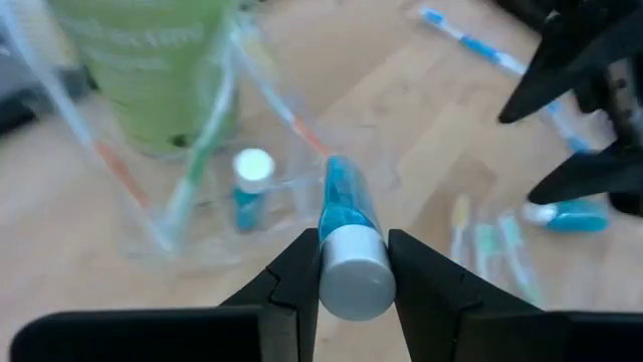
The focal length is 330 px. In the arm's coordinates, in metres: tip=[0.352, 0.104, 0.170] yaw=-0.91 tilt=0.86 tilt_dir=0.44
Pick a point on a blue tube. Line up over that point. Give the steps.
Blue tube: at (347, 226)
Going straight down, the gripper lands at: (354, 240)
Offset right in the image ≈ -0.005 m
Offset up in the image ≈ 0.001 m
Image right, in the arm's axes = (cos(yaw), sin(yaw)) = (cos(-0.91), sin(-0.91)) = (0.614, -0.790)
Image up, in the arm's axes = (-sin(yaw), cos(yaw)) = (0.790, 0.614)
Move = offset right × image right + offset up × image up = -0.005 × (0.614, -0.790) + 0.001 × (0.790, 0.614) = (-0.002, 0.005) m
Target = tip + move = (0.352, 0.104) + (-0.002, 0.005) = (0.350, 0.109) m
Length of the move = √((-0.002)² + 0.005²) = 0.005 m
Lined up before moving (within 0.02 m)? 0.005 < 0.02, so yes
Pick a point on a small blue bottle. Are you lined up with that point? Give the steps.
Small blue bottle: at (251, 185)
Going straight down, the gripper lands at: (354, 240)
Offset right in the image ≈ -0.035 m
Offset up in the image ≈ 0.055 m
Image right, in the arm's axes = (cos(yaw), sin(yaw)) = (cos(-0.91), sin(-0.91)) = (0.614, -0.790)
Image up, in the arm's axes = (-sin(yaw), cos(yaw)) = (0.790, 0.614)
Move = offset right × image right + offset up × image up = -0.035 × (0.614, -0.790) + 0.055 × (0.790, 0.614) = (0.022, 0.061) m
Target = tip + move = (0.352, 0.104) + (0.022, 0.061) = (0.374, 0.165) m
Length of the move = √(0.022² + 0.061²) = 0.065 m
Lined up (within 0.02 m)? 0.065 ≥ 0.02, so no
